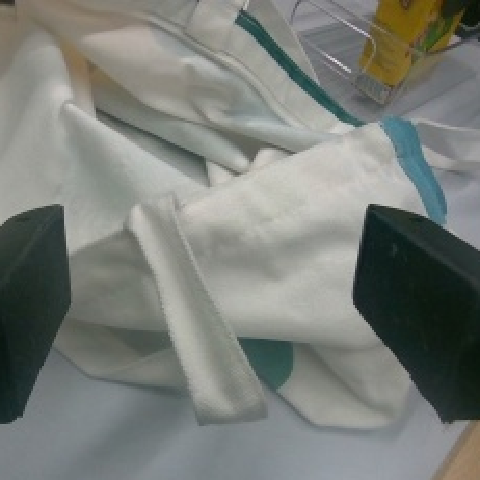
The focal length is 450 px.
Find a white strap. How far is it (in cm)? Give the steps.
Pixel: (219, 375)
Edge pixels: (156, 203), (236, 421)
Size in pixels = √((236 − 156)² + (421 − 203)²) = 232 px
Actual size ≈ 7.8 cm
Depth = focal length × actual size ÷ size in pixels = 450 × 7.8 ÷ 232 = 15.1 cm
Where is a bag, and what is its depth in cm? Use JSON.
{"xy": [140, 111], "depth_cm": 31.3}
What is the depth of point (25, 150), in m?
0.22
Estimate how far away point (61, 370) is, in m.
0.21
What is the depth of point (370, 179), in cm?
20.7
